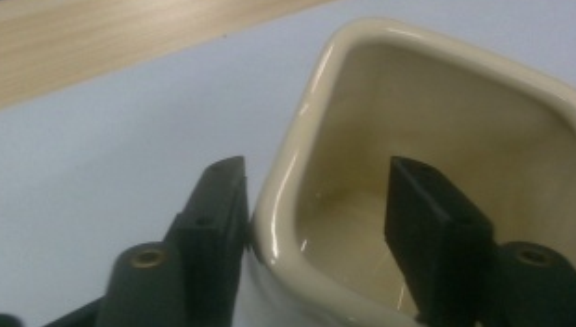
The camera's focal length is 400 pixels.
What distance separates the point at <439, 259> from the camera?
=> Roughly 76 millimetres
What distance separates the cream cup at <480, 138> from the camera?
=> Roughly 146 millimetres
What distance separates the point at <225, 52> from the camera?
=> Roughly 230 millimetres
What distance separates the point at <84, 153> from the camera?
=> Roughly 190 millimetres
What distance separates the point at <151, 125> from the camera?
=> Roughly 202 millimetres
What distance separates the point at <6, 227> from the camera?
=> Roughly 169 millimetres
